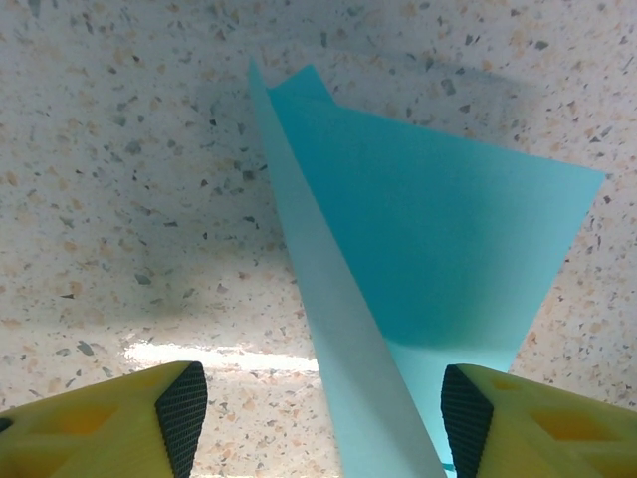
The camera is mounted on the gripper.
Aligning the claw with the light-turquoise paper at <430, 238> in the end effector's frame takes 3.0 cm right and 2.3 cm up.
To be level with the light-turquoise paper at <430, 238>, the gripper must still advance 3.0 cm.
